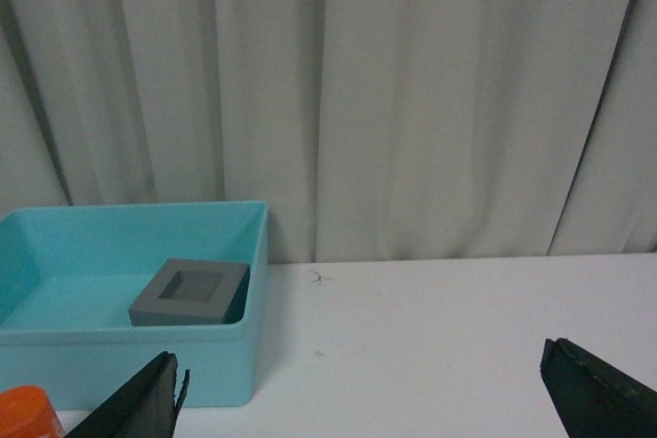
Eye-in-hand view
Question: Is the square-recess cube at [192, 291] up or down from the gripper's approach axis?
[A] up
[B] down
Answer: B

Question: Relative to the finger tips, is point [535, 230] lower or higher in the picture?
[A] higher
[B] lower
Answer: A

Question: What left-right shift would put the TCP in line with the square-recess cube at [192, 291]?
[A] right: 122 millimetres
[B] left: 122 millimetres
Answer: B

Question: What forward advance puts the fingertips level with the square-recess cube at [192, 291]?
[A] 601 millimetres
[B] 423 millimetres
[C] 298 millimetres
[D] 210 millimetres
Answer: C

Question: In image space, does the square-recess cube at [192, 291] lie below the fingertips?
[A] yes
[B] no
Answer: B

